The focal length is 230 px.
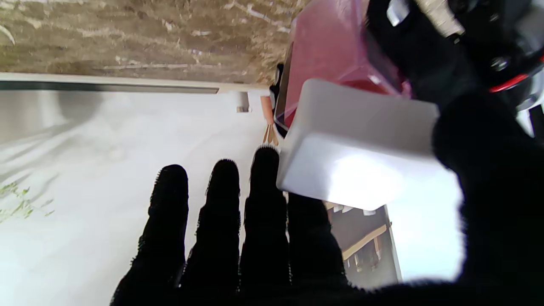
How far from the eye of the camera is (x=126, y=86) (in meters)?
0.531

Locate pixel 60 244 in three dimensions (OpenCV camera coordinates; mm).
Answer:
(-406, 185, 458)

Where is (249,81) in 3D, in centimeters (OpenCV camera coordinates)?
(-4.1, -19.4, 64.2)

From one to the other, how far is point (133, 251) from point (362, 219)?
0.872 m

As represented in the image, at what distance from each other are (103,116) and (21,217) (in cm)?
24.7

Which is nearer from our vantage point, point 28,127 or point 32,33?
point 32,33

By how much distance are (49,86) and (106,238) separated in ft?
1.105

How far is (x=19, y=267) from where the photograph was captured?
1.374ft

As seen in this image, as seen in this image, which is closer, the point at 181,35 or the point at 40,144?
the point at 181,35

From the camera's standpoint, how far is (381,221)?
109.7cm

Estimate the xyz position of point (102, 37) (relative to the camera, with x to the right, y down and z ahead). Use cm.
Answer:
(-23.8, -17.0, 34.0)

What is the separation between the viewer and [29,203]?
1.443 feet

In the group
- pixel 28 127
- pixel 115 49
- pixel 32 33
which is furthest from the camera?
pixel 28 127

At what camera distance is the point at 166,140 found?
603mm

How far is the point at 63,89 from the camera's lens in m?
0.486

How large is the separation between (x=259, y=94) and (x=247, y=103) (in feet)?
0.223

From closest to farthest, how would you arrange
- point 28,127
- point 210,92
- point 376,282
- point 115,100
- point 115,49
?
point 115,49, point 28,127, point 115,100, point 210,92, point 376,282

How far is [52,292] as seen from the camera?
1.441 ft

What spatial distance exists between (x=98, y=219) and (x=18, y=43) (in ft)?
1.149

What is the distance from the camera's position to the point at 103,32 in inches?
12.97

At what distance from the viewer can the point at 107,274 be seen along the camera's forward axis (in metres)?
0.493

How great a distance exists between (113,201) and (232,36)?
43.7 cm

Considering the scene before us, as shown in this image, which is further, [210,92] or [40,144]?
[210,92]
